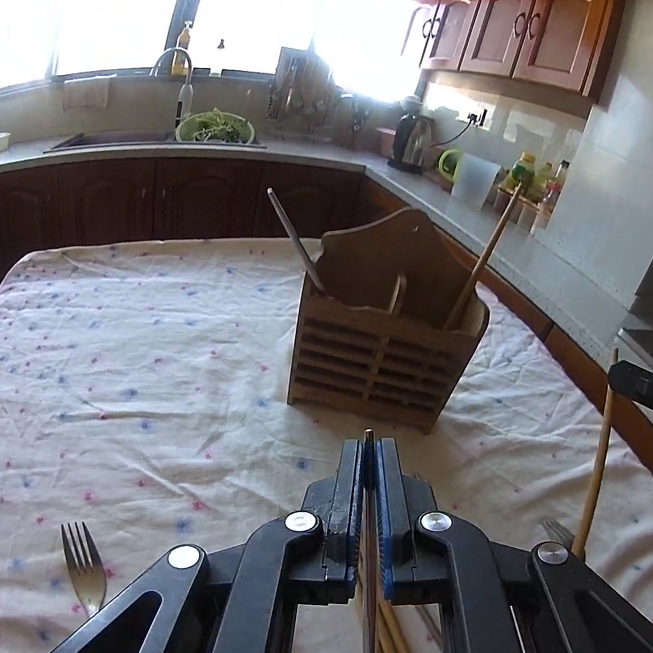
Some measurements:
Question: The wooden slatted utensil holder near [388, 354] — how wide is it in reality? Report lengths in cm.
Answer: roughly 14.5 centimetres

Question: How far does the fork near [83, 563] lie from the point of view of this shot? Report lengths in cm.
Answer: roughly 16.8 centimetres

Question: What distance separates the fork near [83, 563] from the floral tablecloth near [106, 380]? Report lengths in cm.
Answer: roughly 18.2 centimetres

